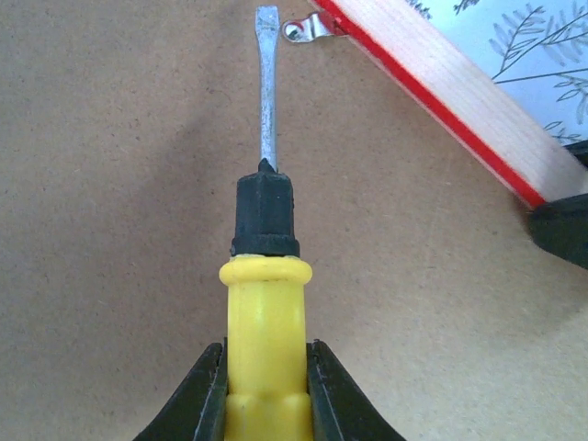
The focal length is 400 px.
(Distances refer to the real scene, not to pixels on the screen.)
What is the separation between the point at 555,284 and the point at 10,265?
16.9 cm

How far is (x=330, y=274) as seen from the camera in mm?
124

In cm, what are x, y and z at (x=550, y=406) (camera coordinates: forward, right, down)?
(13.0, 7.9, 5.8)

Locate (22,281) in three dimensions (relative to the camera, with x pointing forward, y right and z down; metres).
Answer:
(0.113, -0.082, 0.019)

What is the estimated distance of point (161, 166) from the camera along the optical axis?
4.69 inches

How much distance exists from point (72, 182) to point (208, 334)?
0.205 ft

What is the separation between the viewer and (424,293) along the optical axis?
0.415 feet

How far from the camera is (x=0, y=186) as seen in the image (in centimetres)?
11.4

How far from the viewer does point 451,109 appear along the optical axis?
12.4 cm

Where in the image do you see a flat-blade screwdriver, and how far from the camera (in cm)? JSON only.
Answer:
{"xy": [265, 230], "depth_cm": 8.2}

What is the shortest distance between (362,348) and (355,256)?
28 mm

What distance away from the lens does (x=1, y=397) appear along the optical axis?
11.1cm

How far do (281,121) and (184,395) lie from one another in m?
0.09

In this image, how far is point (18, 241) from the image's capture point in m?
0.11

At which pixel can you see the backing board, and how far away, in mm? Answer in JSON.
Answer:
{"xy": [52, 230], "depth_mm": 115}

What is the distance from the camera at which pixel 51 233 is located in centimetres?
11.5
